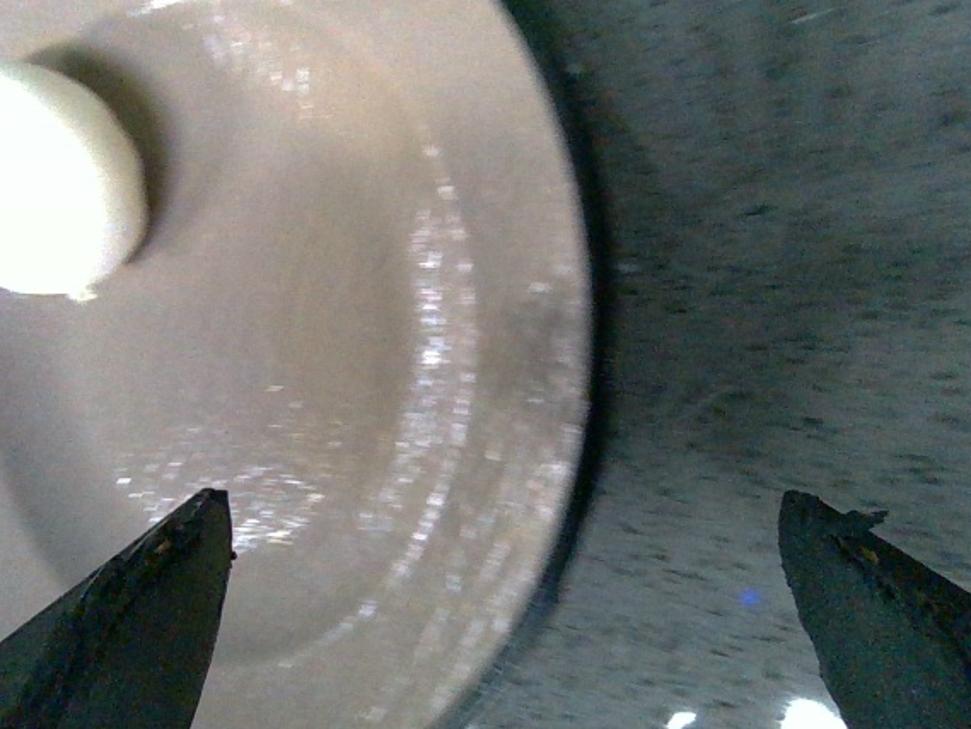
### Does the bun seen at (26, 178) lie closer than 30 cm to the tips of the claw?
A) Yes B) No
A)

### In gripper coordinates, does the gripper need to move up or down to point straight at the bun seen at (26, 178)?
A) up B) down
A)

